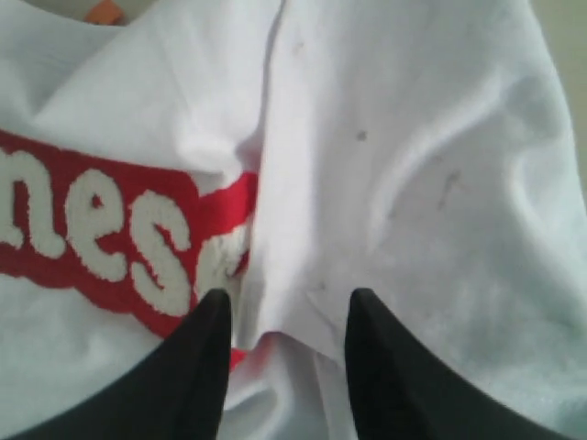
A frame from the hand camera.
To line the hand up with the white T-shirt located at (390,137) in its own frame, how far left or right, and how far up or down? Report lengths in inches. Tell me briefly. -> Go 1.3 in right and 1.6 in up.
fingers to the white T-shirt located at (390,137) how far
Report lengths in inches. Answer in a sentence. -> Measured from the fingertips, the white T-shirt is 2.7 in away.
